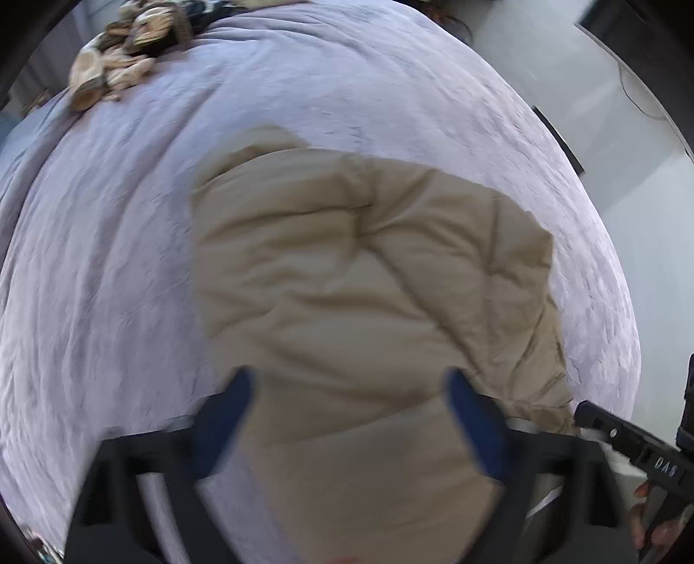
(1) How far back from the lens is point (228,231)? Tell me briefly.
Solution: About 155 mm from the camera.
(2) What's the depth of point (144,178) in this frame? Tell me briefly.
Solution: 270 mm, roughly.
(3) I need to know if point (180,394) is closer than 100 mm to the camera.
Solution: No.
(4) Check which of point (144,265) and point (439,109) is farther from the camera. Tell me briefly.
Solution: Point (439,109).
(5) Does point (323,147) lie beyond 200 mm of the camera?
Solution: Yes.
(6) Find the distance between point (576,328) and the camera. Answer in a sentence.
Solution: Point (576,328) sits about 293 mm away.
